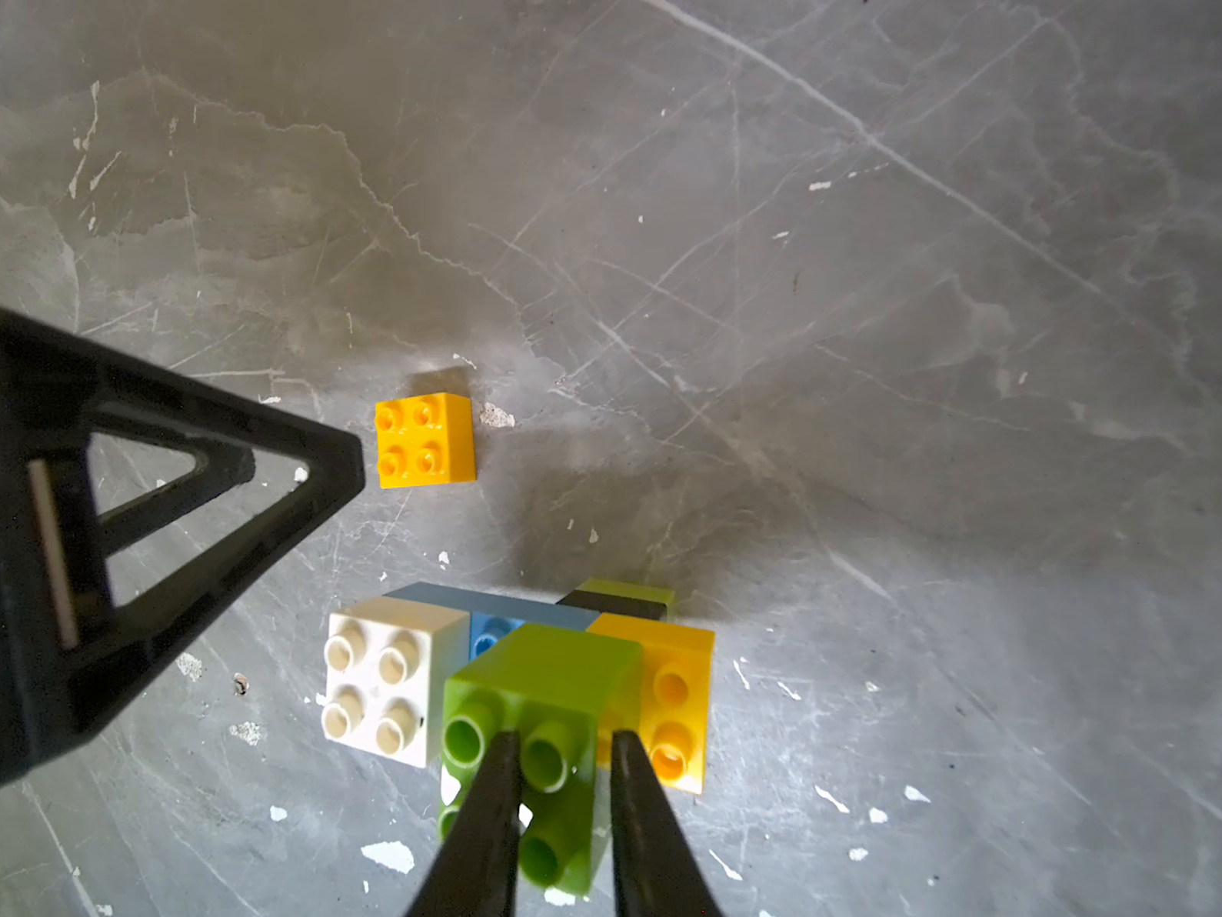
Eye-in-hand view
When pixel columns are numbered from the left, which object has the smaller column index, the yellow brick at (425,428) or the lime green brick at (614,588)? The yellow brick.
Drawing a vertical line through the yellow brick at (425,428), how many of the lime green brick at (614,588) and the yellow brick at (425,428) lie strictly to its right in the picture: one or none? One.
Taking the top-left corner as the origin, which would have the maximum y pixel coordinate, the lime green brick at (614,588) or the yellow brick at (425,428)? The lime green brick.
